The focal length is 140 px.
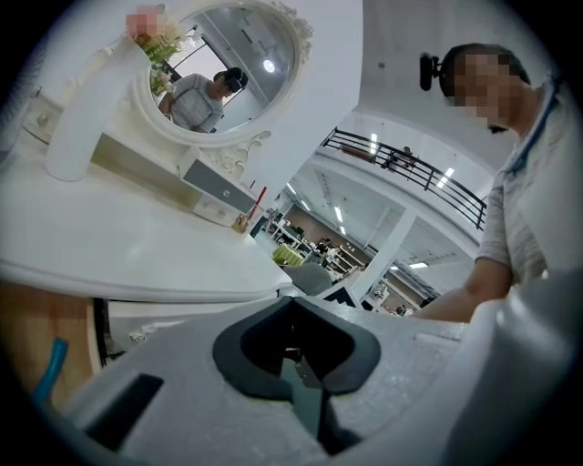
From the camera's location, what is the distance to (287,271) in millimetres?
1130

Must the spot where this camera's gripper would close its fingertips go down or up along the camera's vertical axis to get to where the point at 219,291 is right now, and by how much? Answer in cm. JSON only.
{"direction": "down", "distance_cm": 5.2}

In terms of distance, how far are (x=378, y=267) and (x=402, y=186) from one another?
1.560 m

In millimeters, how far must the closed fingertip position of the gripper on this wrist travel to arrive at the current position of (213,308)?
199

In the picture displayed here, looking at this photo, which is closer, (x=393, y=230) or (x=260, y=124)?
(x=260, y=124)

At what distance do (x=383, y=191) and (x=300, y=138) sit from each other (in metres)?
2.331

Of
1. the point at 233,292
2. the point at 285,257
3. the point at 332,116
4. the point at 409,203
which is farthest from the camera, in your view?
the point at 285,257

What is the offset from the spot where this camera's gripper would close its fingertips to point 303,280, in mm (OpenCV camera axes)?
(93, 384, 1040)

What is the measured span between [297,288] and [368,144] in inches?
144.84

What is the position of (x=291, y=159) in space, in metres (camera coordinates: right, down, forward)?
(-0.006, -0.402, 0.725)

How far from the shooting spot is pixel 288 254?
9.936ft

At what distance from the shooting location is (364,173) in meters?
2.518

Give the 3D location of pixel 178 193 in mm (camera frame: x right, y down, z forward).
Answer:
(-376, -123, 369)

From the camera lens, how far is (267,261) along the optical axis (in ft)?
1.662

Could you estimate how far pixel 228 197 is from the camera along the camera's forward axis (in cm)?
38.4

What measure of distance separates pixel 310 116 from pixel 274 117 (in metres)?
0.254

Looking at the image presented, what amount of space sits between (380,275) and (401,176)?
2076 millimetres

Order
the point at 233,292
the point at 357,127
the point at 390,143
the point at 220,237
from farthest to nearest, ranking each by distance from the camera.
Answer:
the point at 357,127
the point at 390,143
the point at 220,237
the point at 233,292

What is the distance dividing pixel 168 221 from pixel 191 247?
9.2 centimetres

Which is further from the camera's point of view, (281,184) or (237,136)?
(281,184)

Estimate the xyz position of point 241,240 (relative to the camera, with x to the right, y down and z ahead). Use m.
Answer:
(-0.194, 0.039, 0.511)

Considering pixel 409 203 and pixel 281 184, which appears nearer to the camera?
pixel 281 184

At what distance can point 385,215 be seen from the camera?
9.658 feet

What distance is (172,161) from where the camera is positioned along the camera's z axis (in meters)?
0.316

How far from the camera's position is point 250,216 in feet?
1.809

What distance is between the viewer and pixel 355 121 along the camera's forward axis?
3.804 meters

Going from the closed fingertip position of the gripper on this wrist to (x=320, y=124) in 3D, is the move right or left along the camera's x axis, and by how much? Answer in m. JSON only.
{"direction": "right", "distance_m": 0.161}
